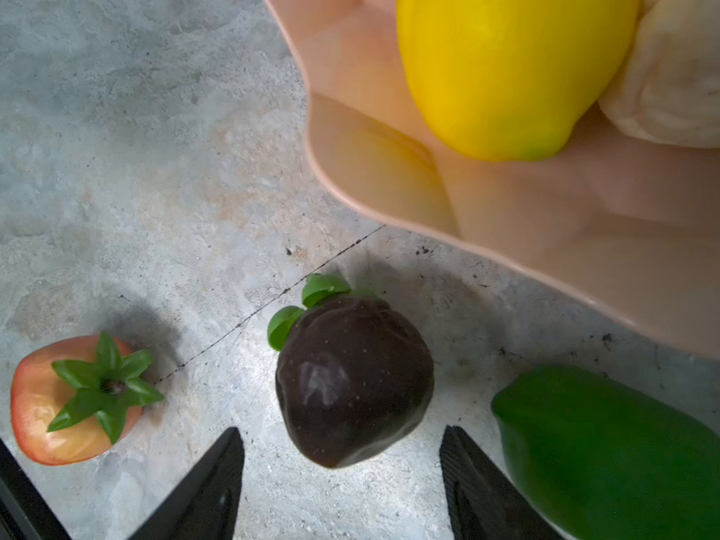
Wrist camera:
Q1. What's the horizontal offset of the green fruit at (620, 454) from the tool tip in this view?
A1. right by 3.2 inches

